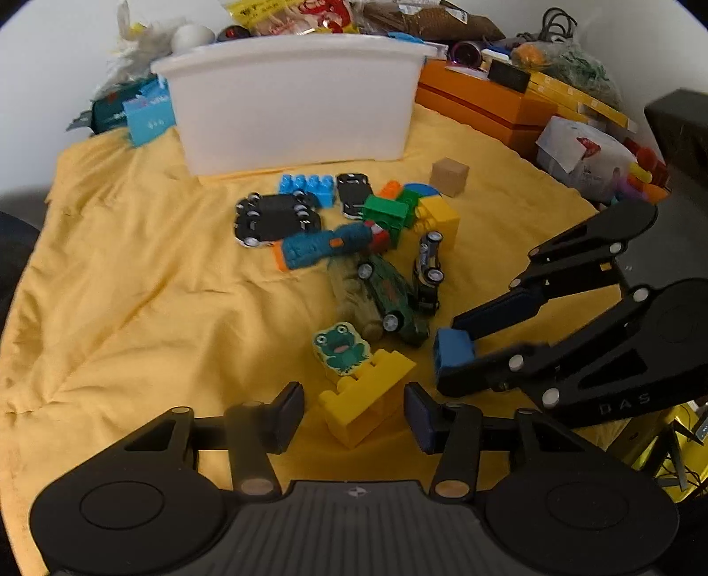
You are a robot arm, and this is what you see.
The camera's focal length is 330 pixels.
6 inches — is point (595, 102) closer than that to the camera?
Nope.
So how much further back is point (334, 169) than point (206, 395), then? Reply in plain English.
The gap is 6.8 inches.
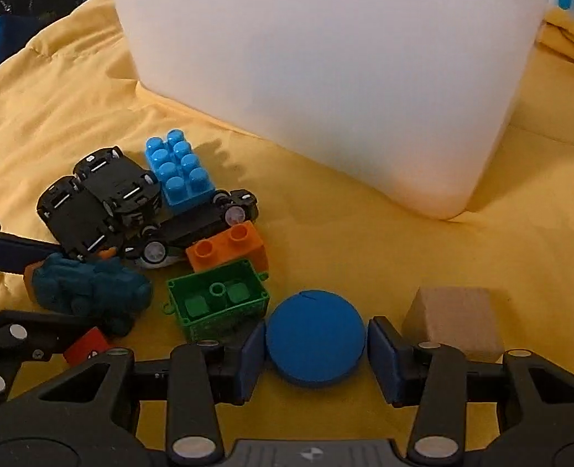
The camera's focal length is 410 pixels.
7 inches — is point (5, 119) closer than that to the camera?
Nope.
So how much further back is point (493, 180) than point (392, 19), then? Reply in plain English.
The gap is 3.1 inches.
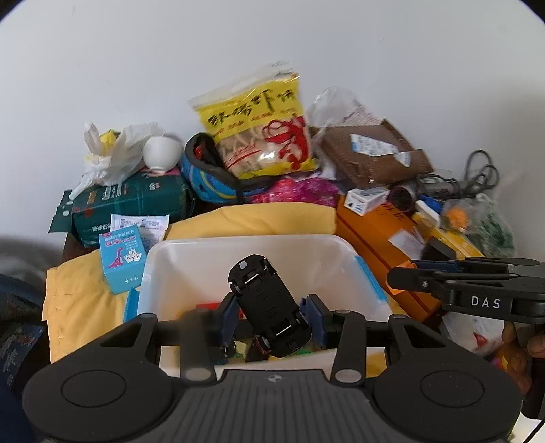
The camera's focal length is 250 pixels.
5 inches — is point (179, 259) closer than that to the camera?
Nope.
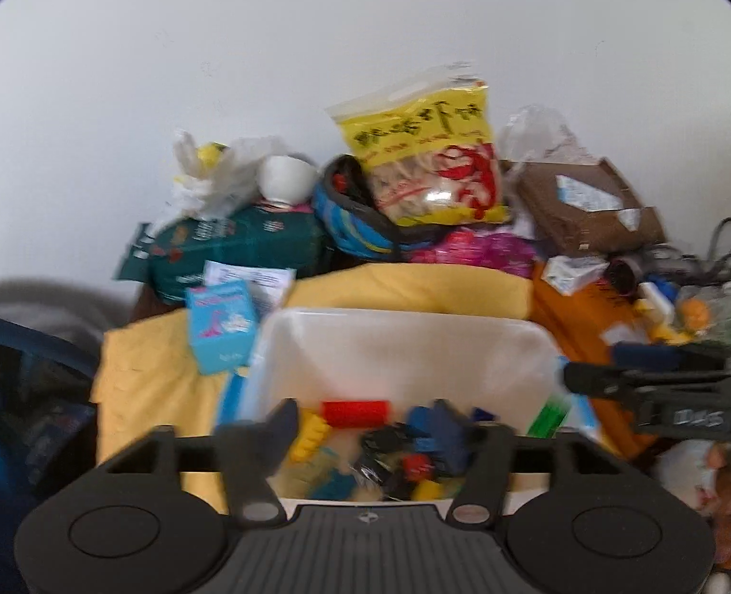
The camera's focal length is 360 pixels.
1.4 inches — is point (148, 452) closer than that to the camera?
Nope.
